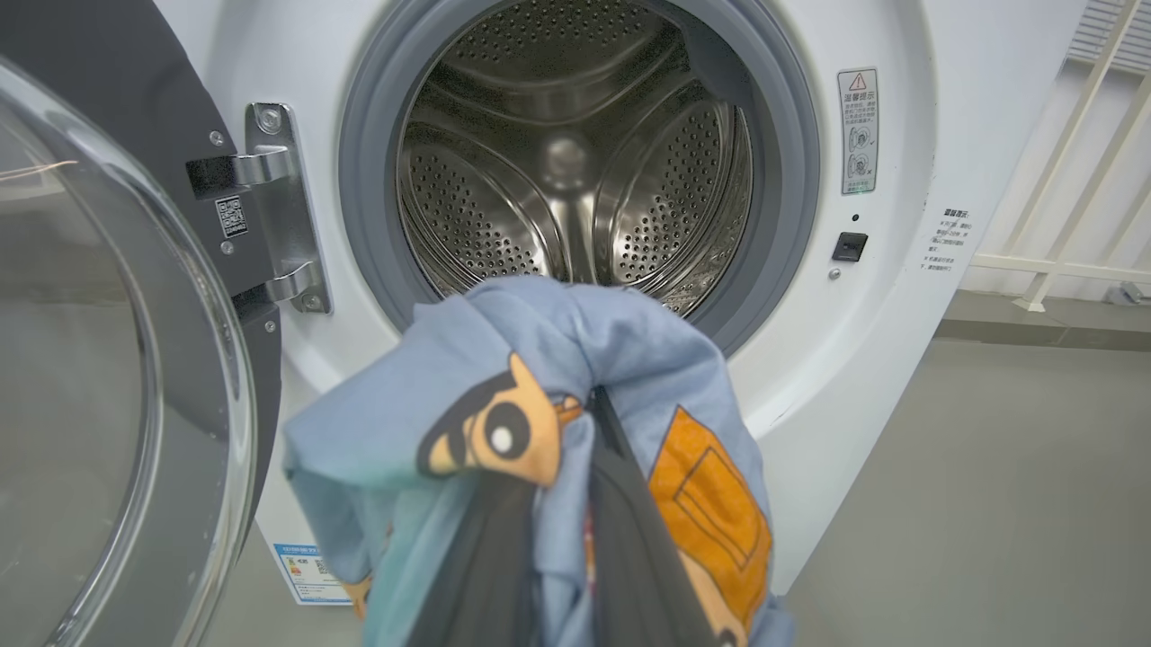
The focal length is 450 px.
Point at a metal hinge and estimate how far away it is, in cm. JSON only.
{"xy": [270, 169], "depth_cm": 24.5}
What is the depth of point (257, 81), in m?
0.24
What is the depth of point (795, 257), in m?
0.32
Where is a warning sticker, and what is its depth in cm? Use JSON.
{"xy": [857, 79], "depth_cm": 26.3}
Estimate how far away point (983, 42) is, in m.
0.24
